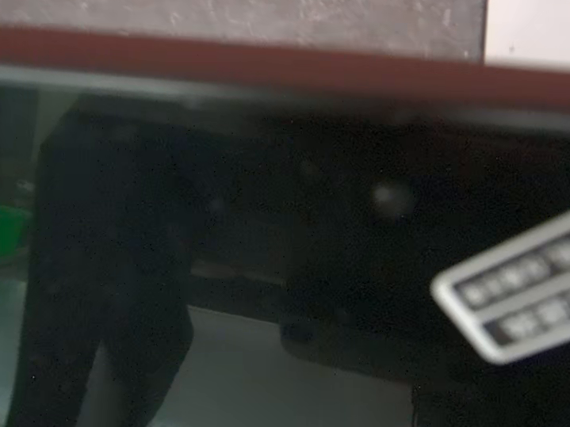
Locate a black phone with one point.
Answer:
(290, 229)

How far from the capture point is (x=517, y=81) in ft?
0.118

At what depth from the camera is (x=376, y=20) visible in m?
0.311

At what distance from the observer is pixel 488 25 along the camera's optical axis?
0.993 feet

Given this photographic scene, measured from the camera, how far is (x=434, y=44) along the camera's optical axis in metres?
0.307

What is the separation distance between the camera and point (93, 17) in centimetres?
30.7

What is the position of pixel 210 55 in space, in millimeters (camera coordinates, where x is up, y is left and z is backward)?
(11, 5, -38)

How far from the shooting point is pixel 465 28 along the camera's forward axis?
31.1cm

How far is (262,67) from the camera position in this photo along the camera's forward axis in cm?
3.7

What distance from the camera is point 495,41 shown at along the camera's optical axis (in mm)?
300
